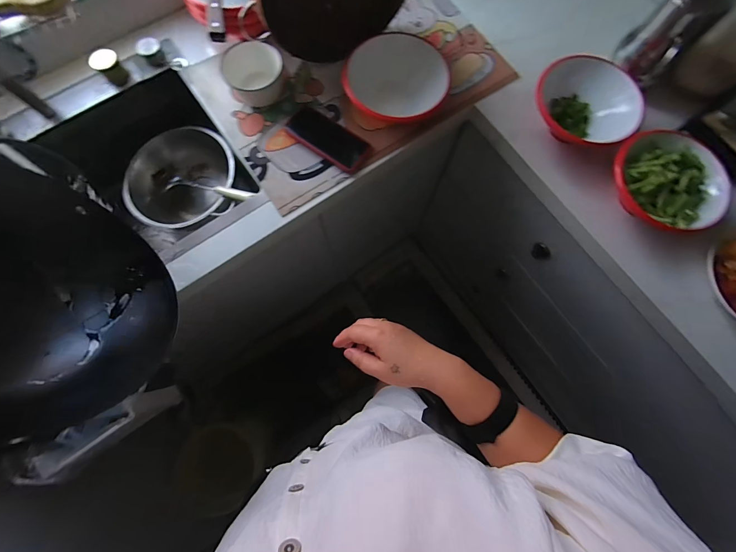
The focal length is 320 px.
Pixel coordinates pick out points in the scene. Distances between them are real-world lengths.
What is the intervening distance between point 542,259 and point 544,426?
55.8 cm

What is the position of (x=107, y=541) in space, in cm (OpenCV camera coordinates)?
(-52.1, 53.1, 64.3)

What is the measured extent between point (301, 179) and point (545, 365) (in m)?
1.059

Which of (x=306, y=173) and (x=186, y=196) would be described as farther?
(x=186, y=196)

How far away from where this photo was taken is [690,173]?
1.834 ft

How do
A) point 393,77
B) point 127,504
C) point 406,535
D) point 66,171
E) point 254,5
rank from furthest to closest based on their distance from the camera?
point 127,504, point 393,77, point 254,5, point 66,171, point 406,535

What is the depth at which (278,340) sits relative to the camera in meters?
1.347

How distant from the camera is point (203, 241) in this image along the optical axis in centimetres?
58.9

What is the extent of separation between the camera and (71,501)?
627mm

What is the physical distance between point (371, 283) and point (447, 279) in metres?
0.333

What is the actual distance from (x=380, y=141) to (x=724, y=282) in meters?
0.679

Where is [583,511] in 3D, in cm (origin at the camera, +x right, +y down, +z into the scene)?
(15.2, 16.6, 22.2)

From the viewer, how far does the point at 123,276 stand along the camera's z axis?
472 mm

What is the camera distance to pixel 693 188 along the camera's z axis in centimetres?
58.4

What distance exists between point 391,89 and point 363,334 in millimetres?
496

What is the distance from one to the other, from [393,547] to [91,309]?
1.583 feet

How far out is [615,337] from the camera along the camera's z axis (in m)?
0.777

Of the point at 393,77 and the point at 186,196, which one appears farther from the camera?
the point at 186,196

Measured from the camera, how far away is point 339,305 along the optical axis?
141.8 cm

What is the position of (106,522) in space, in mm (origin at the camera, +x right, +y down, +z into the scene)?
(-532, 502, 653)

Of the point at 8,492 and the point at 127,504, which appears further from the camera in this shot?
the point at 127,504

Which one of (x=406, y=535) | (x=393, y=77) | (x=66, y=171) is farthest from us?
(x=393, y=77)

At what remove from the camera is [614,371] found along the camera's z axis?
0.837 m
